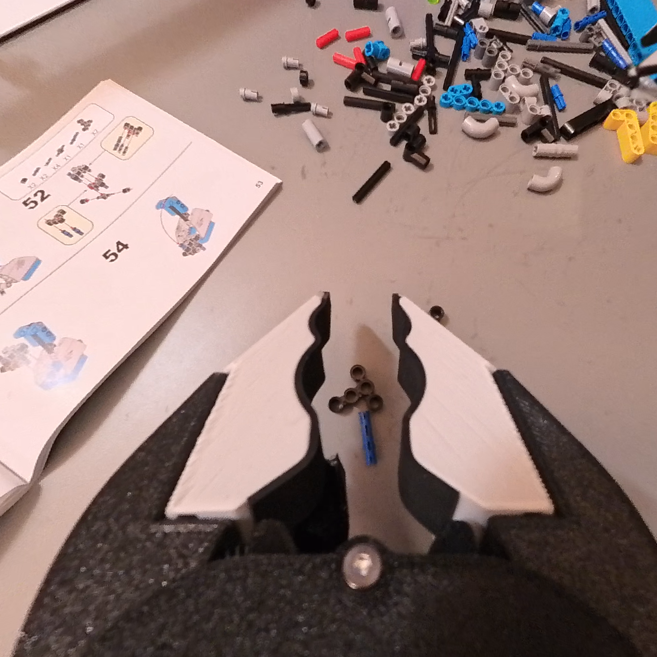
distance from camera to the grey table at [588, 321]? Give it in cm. Around 17.4 cm.
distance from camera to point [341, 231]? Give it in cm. Around 19.7 cm.
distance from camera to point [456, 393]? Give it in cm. Around 8.4 cm.
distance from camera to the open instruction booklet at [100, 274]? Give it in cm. Around 19.2 cm.
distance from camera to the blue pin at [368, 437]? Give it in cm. Around 16.2 cm.
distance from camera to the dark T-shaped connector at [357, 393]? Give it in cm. Around 16.8 cm.
